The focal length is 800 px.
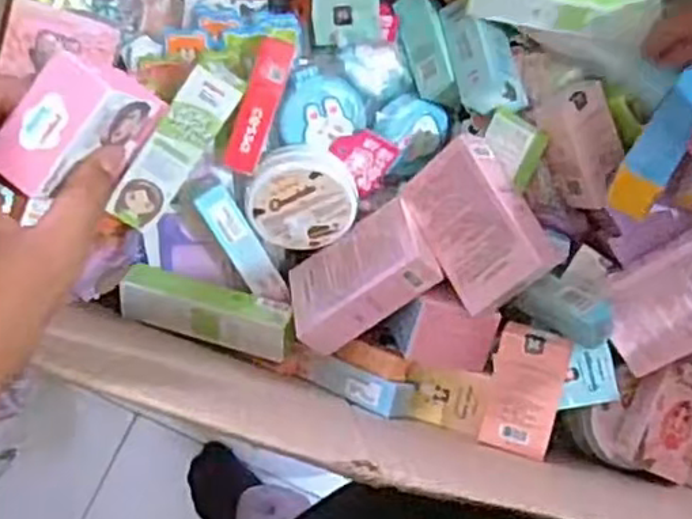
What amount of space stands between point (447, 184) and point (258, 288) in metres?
0.16

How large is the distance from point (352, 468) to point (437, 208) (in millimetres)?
227

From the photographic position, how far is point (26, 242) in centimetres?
34.6

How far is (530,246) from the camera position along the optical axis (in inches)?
20.18

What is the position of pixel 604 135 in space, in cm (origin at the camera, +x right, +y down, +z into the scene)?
(18.6, -8.9, 55.6)

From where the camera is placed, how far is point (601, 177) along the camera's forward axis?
0.55 m

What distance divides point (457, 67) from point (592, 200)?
135 mm

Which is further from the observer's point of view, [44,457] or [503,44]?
[44,457]

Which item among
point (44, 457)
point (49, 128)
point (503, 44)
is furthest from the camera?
point (44, 457)

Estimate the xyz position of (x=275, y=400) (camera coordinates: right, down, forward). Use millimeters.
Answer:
(-44, 89, 535)

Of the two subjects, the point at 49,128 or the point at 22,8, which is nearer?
the point at 49,128

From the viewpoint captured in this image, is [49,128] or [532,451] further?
[532,451]

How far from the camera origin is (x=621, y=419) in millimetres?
583

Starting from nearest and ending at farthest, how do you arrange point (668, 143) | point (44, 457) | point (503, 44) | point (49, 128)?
point (49, 128)
point (668, 143)
point (503, 44)
point (44, 457)

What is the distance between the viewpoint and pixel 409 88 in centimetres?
57.3

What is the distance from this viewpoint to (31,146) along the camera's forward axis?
1.193ft

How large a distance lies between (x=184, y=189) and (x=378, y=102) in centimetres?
15.1

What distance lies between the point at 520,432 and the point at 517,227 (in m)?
0.14

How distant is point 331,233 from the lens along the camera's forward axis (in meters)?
0.59

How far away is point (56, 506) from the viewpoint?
131.0 centimetres

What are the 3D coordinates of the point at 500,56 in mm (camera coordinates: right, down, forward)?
(113, -148, 565)

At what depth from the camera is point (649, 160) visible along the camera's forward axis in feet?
1.66

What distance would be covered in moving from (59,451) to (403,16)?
994 millimetres
